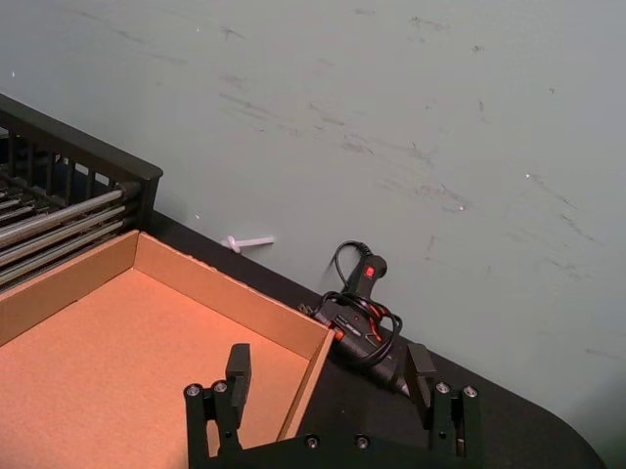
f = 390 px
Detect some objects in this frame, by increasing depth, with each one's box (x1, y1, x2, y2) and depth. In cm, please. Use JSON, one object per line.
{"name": "cardboard box", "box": [0, 232, 333, 469], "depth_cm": 27.2}
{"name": "black heat gun", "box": [305, 241, 409, 397], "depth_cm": 34.4}
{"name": "black metal rack", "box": [0, 94, 162, 289], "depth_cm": 39.1}
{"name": "white plastic screw", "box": [221, 235, 275, 253], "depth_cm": 44.1}

